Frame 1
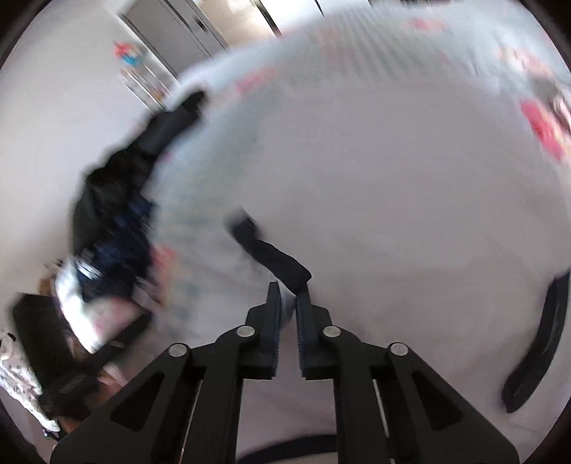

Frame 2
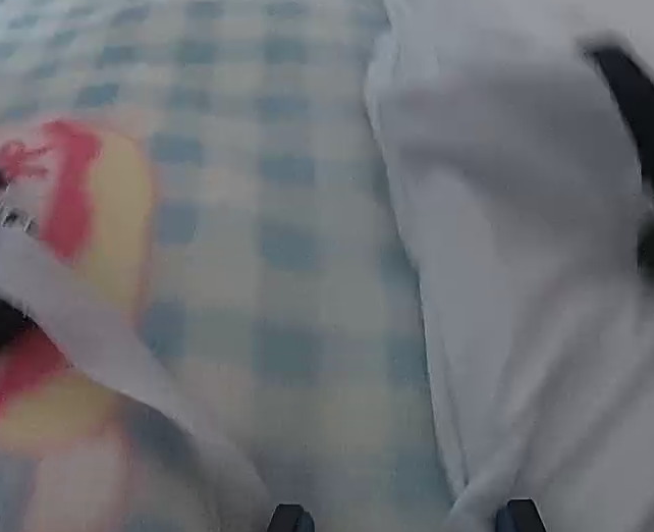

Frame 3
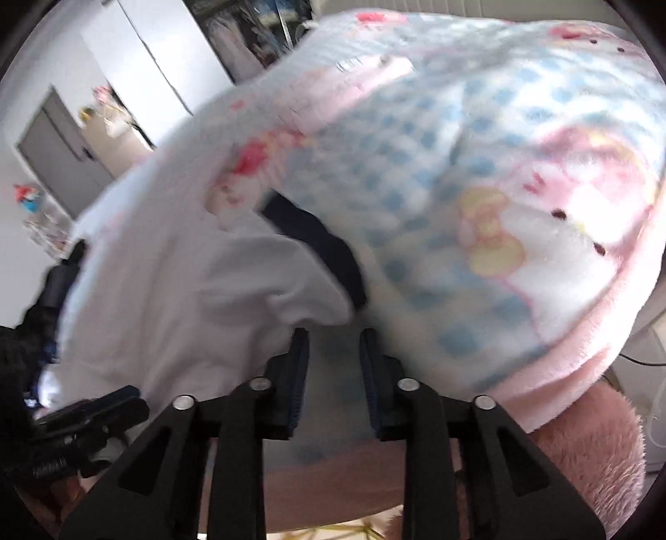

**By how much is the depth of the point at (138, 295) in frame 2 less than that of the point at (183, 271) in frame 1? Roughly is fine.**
10 centimetres

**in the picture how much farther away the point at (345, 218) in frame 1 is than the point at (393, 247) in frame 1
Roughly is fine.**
about 3 centimetres

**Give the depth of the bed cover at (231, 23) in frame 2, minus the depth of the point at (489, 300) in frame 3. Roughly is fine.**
12 centimetres

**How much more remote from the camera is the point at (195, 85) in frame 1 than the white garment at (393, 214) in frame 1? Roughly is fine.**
about 62 centimetres

